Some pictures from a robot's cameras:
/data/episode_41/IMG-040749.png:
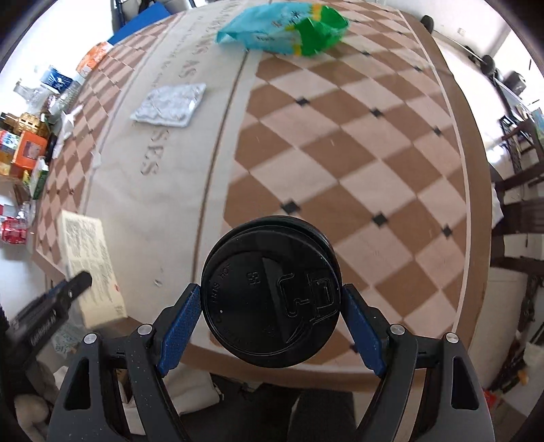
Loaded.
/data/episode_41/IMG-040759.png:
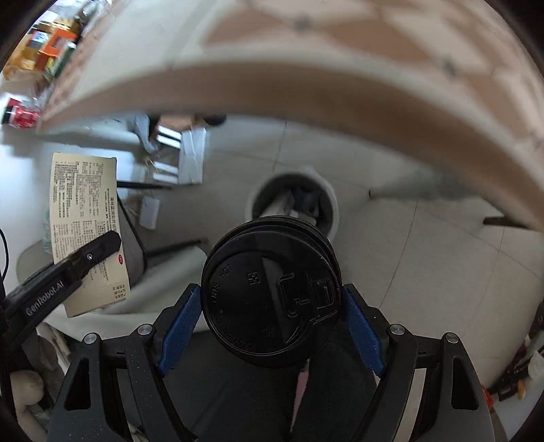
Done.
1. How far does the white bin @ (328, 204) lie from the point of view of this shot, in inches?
20.3
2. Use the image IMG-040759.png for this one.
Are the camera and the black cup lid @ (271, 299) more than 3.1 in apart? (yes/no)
Yes.
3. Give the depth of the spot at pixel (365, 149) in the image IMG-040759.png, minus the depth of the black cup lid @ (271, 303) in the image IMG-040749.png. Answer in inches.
22.0
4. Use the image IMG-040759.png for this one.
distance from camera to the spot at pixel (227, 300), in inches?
4.2
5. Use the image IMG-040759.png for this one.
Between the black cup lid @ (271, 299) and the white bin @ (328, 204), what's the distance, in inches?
17.6
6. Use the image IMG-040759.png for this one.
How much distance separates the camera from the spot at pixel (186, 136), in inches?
31.7
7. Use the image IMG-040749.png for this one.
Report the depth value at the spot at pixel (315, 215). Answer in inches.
7.6
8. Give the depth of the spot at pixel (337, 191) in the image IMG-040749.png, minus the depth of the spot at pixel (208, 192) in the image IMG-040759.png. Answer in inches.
-25.0
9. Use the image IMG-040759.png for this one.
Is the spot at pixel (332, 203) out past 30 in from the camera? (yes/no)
No.
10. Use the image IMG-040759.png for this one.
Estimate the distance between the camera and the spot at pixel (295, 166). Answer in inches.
28.9
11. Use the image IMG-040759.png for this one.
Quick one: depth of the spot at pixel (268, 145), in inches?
29.5
